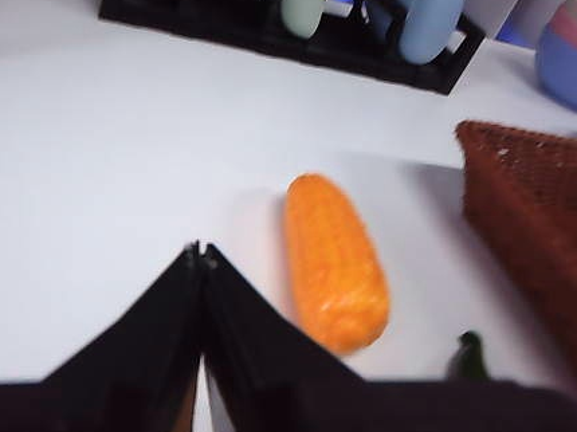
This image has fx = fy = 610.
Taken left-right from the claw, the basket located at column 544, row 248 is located 21.3 cm to the right.
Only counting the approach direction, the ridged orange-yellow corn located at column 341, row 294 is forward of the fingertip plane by 14.2 cm.
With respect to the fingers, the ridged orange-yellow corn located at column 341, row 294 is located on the right.
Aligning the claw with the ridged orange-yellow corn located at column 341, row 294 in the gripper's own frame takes 7.0 cm to the right and 10.5 cm down.
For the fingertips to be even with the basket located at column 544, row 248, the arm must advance 21.8 cm.
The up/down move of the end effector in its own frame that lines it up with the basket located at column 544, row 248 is 12.3 cm down.
